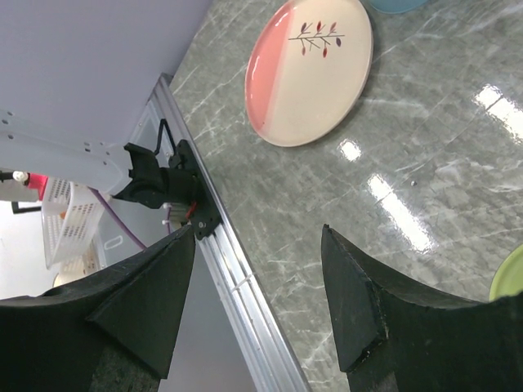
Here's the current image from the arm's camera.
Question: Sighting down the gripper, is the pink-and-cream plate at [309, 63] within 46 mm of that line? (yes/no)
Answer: no

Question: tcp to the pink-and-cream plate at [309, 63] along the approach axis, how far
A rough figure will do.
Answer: The forward offset of the pink-and-cream plate at [309, 63] from the gripper's fingertips along the approach axis is 32 cm.

